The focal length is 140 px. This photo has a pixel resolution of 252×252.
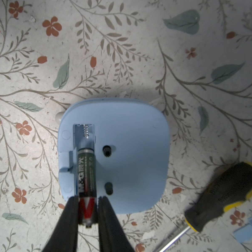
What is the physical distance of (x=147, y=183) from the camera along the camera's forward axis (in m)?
0.123

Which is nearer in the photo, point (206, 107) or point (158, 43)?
point (158, 43)

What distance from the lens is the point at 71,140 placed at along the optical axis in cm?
10.3

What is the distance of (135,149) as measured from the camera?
0.115 meters

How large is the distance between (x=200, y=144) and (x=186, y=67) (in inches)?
2.94

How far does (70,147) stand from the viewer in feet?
0.342

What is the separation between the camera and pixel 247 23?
0.529 ft

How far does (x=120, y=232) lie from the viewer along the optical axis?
0.066m

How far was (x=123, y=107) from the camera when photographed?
0.106 meters

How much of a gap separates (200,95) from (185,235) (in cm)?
15.5

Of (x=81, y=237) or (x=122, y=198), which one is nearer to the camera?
(x=122, y=198)

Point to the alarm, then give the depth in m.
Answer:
[134, 152], 0.116 m

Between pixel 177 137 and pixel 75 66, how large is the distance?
0.125m

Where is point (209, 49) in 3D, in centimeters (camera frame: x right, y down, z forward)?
(7.6, -6.8, 15.7)

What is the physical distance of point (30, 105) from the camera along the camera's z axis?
0.403ft

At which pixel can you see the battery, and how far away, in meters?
(85, 174), 0.098 meters

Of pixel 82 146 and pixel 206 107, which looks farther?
pixel 206 107

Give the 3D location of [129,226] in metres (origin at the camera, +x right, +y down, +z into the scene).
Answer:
(0.002, 0.109, 0.174)

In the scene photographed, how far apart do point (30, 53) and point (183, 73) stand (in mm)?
148
